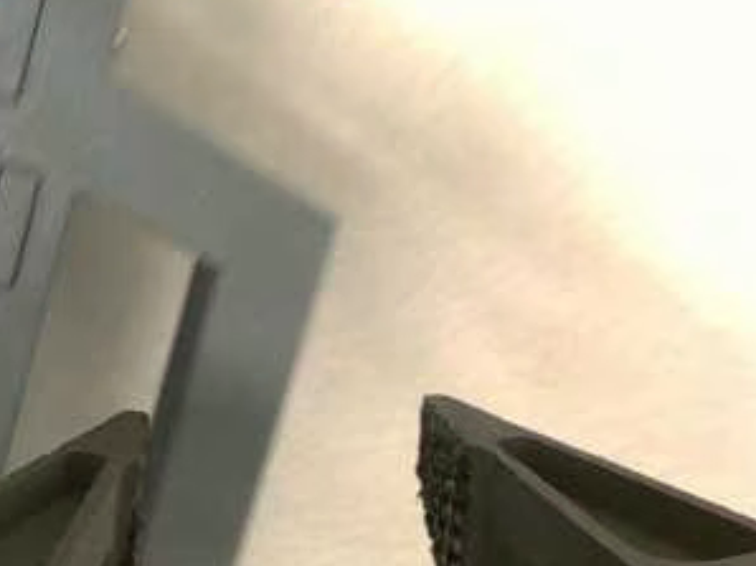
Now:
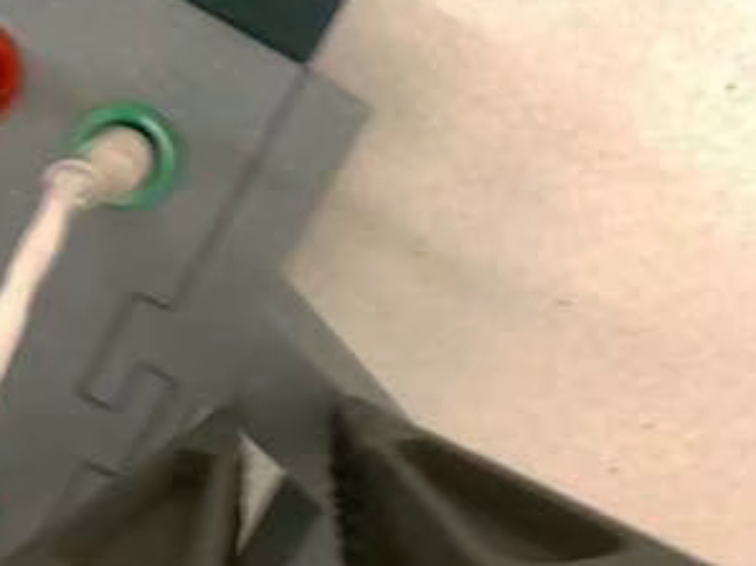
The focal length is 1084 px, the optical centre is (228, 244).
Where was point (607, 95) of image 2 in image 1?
[335, 472]
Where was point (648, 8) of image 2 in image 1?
[375, 403]
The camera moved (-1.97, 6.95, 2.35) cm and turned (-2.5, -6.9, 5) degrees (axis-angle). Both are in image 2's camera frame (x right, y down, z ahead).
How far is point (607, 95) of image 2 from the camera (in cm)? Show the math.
Same point in image 1: (335, 472)
Lens distortion: small
Without the rotation = (335, 472) rotated by (2.5, 6.9, -5) degrees = (485, 411)
Shift in y = 411 - 95 = 316 px
Pixels from centre = 411 - 244 = 167 px
Depth = (focal length * move down - pixels from centre * move ahead) / shift = (1084 * 6.95 - 167 * 2.35) / 316 = (7533.8 - 392.45) / 316 = 7141.35 / 316 = 22.6 cm
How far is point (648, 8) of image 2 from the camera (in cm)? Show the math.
Same point in image 1: (375, 403)
Lens distortion: small
Without the rotation = (375, 403) rotated by (2.5, 6.9, -5) degrees = (521, 339)
Shift in y = 339 - 8 = 331 px
Pixels from centre = 339 - 244 = 95 px
Depth = (focal length * move down - pixels from centre * move ahead) / shift = (1084 * 6.95 - 95 * 2.35) / 331 = (7533.8 - 223.25) / 331 = 7310.55 / 331 = 22.1 cm
